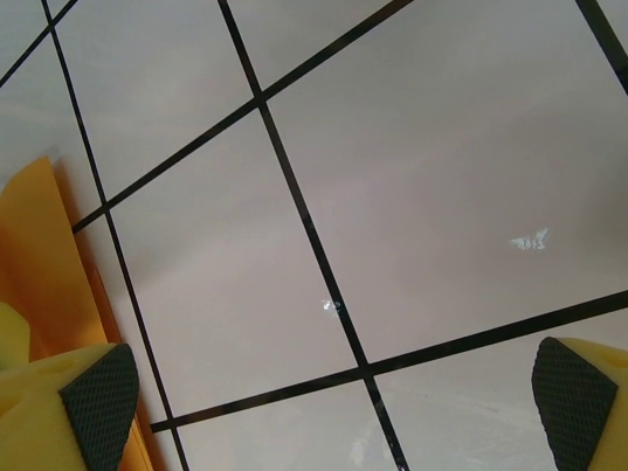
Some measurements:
Input: Is the orange paper near column 33, row 249 still farther away than 24 cm along the line the tool tip is pointing?
Output: Nope
Input: Please say if the orange paper near column 33, row 249 is on the left or right of the tool.
Output: From what I can see, left.
